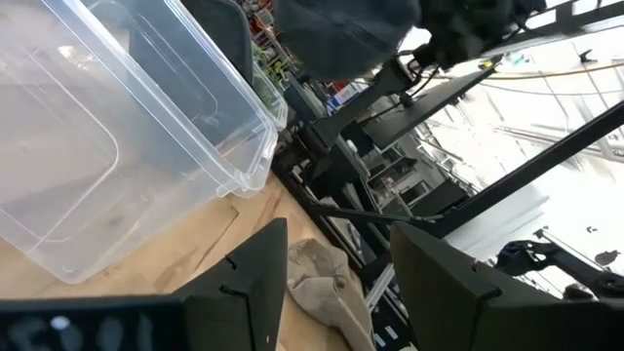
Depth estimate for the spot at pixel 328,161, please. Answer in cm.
114.0 centimetres.
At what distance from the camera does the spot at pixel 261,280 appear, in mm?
67 millimetres.
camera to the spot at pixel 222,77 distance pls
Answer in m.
0.345 metres.
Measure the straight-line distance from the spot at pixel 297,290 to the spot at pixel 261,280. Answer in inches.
16.2 inches.
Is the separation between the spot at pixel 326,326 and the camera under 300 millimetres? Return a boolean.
False
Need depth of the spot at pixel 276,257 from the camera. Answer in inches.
3.2 inches.
